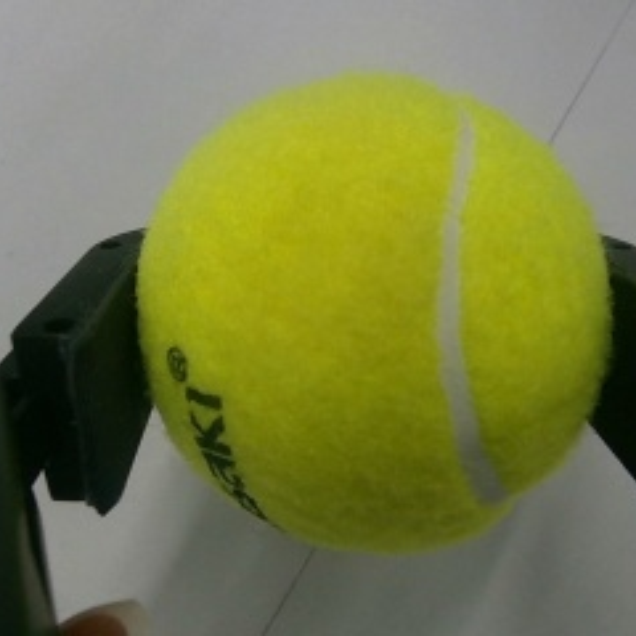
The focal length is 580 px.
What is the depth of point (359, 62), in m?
0.157
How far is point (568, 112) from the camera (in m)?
0.153
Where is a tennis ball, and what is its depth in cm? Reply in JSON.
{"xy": [372, 284], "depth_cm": 5.0}
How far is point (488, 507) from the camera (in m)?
0.063
